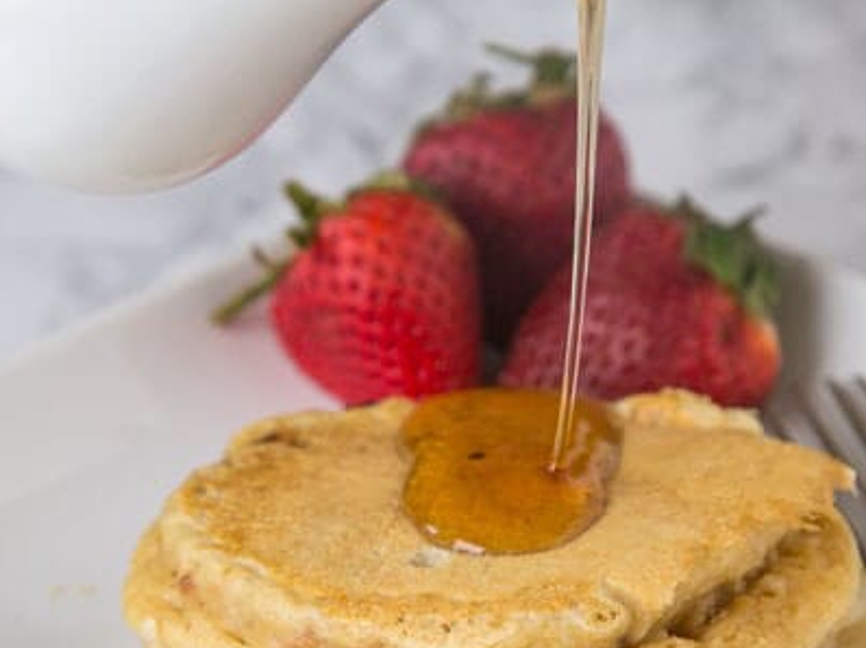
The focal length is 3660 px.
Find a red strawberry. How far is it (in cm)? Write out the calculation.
Position in the image: (516, 177)
Edge pixels: (501, 340), (518, 53)
Size in the image = √((518 − 501)² + (340 − 53)²) = 288 px
Physical size ≈ 4.7 cm
Distance from the camera = focal length × physical size ÷ size in the image = 3660 × 4.7 ÷ 288 = 59.7 cm
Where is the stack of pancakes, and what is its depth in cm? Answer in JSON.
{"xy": [505, 640], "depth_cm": 46.4}
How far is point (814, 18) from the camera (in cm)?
79.4
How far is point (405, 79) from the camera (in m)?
0.765
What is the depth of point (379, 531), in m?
0.492
